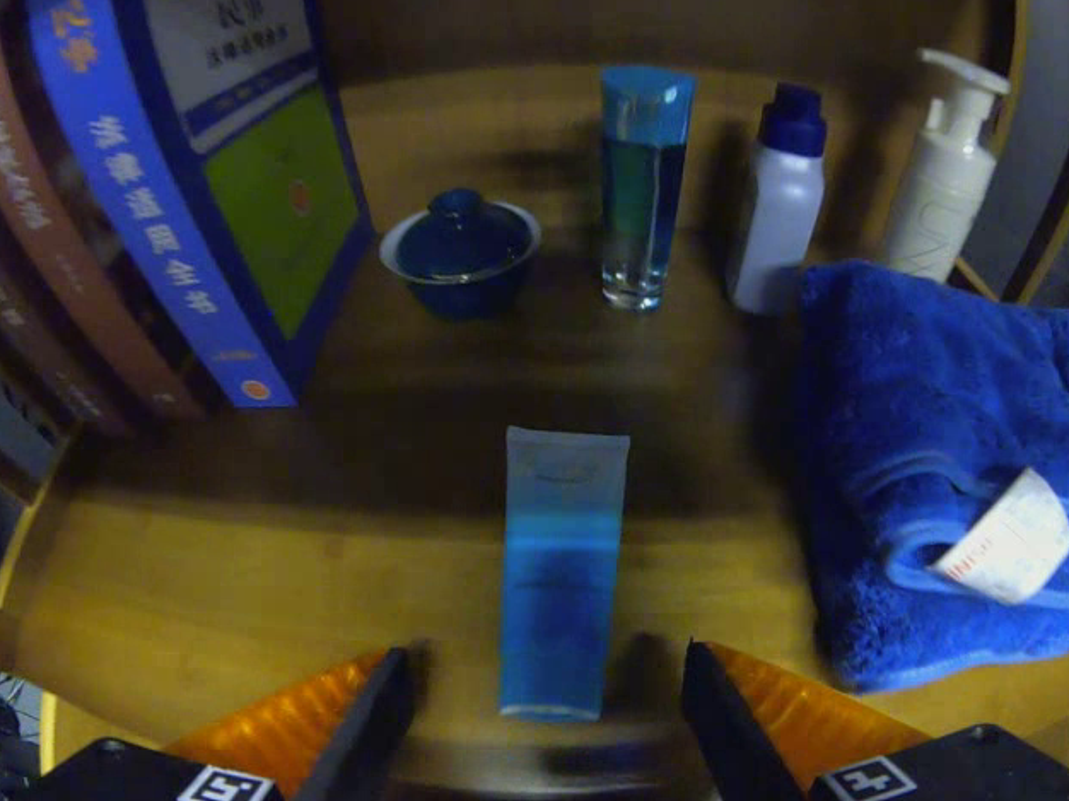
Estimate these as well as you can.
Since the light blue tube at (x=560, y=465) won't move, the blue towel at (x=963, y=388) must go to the left in the image to meet it.
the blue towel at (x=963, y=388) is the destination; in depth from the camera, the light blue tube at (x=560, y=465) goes closer
